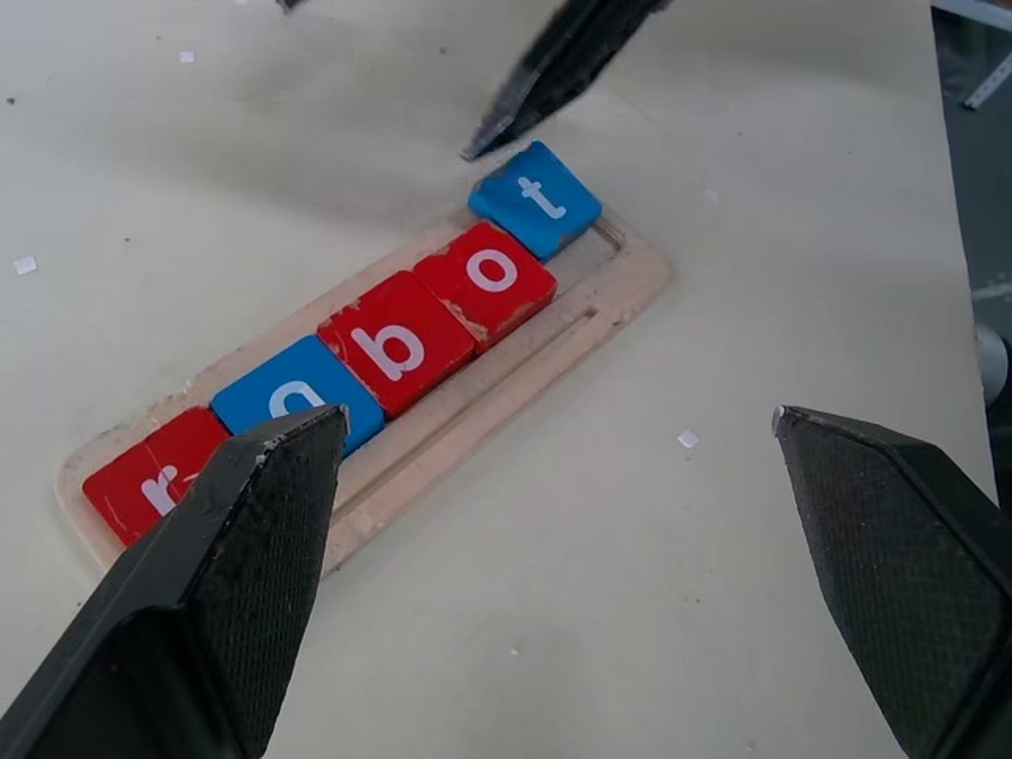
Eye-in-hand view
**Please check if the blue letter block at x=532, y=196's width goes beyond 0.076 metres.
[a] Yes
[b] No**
[b] No

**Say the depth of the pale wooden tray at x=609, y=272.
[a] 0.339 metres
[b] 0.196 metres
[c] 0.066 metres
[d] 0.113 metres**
[b] 0.196 metres

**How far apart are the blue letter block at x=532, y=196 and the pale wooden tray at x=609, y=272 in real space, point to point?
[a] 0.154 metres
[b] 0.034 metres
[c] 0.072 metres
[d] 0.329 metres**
[b] 0.034 metres

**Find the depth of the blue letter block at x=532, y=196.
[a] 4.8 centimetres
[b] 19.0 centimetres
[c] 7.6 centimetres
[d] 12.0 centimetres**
[b] 19.0 centimetres

